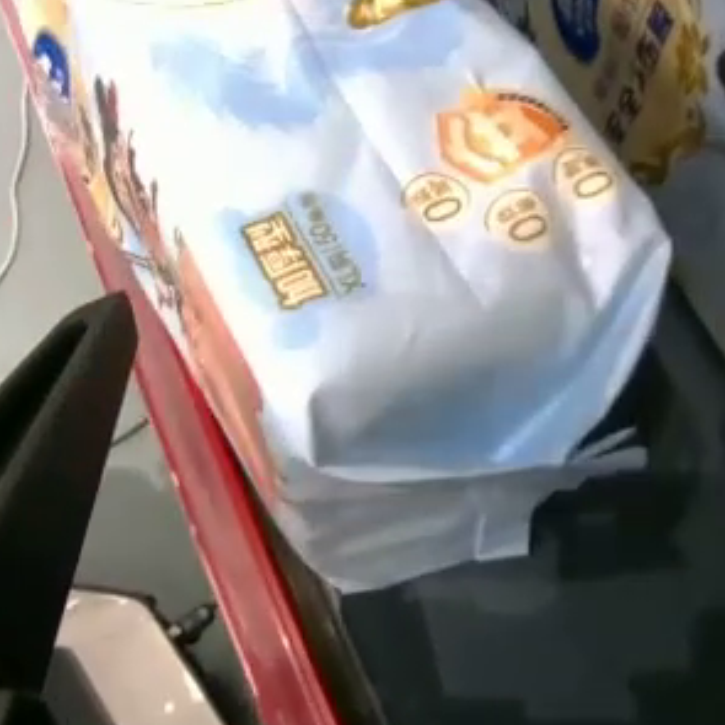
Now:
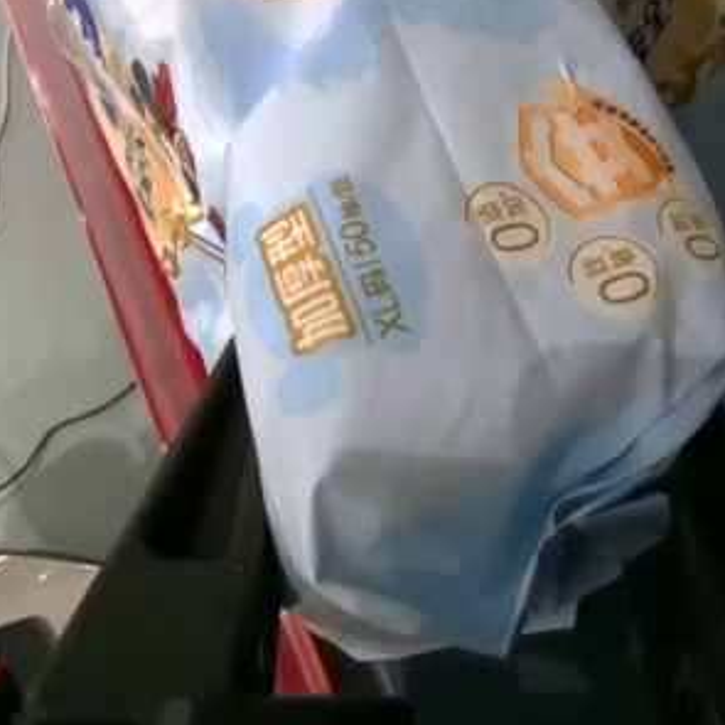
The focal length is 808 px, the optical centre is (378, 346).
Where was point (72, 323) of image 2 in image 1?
hidden
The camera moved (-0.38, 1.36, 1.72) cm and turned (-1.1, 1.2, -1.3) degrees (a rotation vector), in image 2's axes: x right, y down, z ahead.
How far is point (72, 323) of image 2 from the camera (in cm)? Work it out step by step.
Same point in image 1: hidden, so can't triangulate
Depth ~ 120.1 cm
